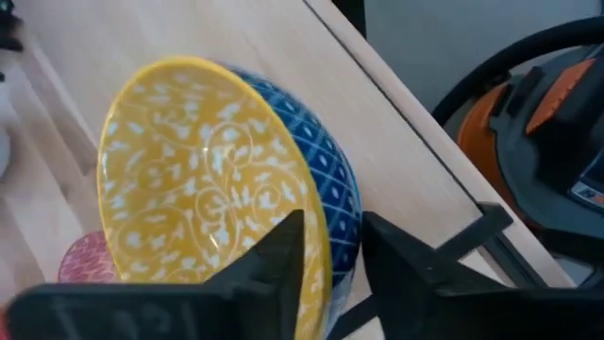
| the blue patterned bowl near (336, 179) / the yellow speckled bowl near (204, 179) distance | 10 cm |
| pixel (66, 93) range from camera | 44 cm |
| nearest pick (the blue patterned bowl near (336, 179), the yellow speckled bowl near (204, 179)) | the blue patterned bowl |
